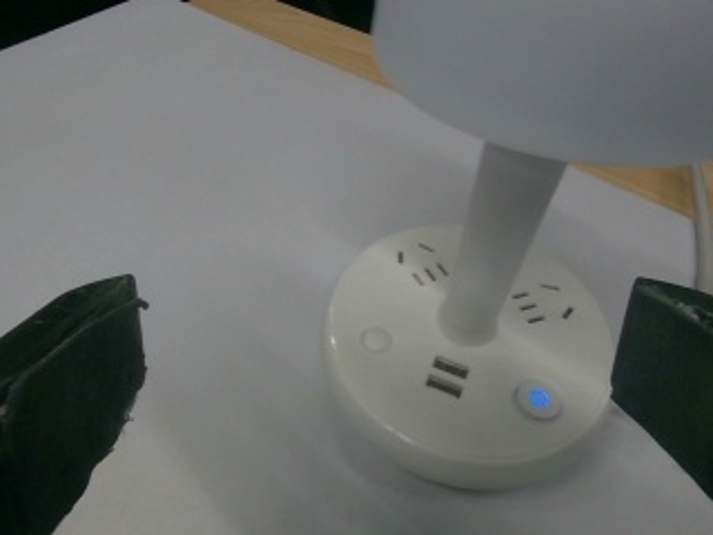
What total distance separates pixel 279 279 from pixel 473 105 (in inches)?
6.84

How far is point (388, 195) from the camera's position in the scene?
0.293 meters

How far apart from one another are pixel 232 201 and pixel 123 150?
96mm

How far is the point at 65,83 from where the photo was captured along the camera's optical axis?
367mm

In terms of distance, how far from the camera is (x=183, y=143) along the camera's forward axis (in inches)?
12.64

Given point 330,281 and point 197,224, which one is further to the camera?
point 197,224

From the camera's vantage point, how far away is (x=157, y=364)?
21.6 centimetres

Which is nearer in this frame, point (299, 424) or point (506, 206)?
point (506, 206)

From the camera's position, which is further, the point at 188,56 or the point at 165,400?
the point at 188,56

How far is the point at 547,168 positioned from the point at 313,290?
0.140 m

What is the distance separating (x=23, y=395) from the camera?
0.055m

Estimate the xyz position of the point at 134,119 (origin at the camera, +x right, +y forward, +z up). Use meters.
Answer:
(-0.160, 0.339, 0.107)

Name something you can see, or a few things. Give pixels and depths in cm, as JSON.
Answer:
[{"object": "blue-lit button", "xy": [538, 400], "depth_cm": 17.9}]

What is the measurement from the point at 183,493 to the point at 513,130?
0.173 meters

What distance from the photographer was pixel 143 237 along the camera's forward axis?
266mm

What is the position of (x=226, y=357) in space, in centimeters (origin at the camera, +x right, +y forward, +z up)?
(-6.0, 21.9, -4.1)

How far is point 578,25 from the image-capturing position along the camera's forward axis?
0.078 metres

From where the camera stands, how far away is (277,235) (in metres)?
0.269
